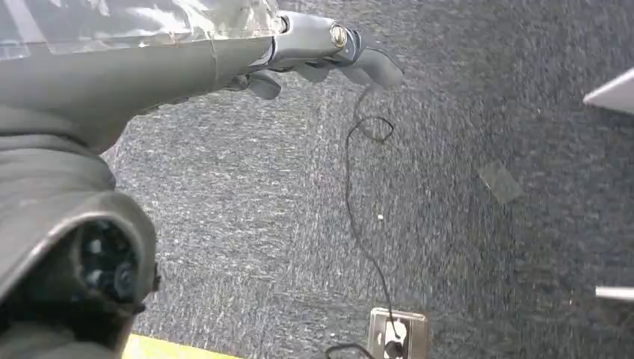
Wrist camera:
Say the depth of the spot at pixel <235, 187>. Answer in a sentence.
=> Its depth is about 76.6 cm.
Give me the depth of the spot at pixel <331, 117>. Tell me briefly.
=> Depth: 78.2 cm.
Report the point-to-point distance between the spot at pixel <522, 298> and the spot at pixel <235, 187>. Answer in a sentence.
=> The distance is about 65.3 cm.
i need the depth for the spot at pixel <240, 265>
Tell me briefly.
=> 71.5 cm, roughly.
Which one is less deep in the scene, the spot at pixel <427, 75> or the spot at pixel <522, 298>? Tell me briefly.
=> Looks like the spot at pixel <522, 298>.
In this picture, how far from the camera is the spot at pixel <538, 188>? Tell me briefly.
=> 67.6 cm, roughly.
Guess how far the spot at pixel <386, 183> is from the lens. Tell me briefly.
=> Estimated at 72.2 cm.
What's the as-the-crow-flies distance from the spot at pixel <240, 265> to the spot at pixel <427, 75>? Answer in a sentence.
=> The distance is about 62.9 cm.
